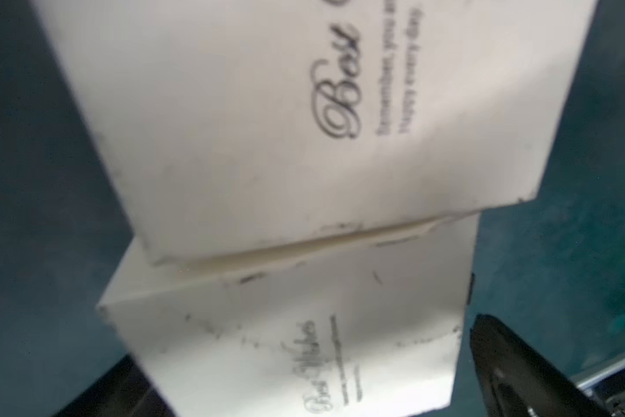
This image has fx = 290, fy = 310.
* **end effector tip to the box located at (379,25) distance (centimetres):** 9
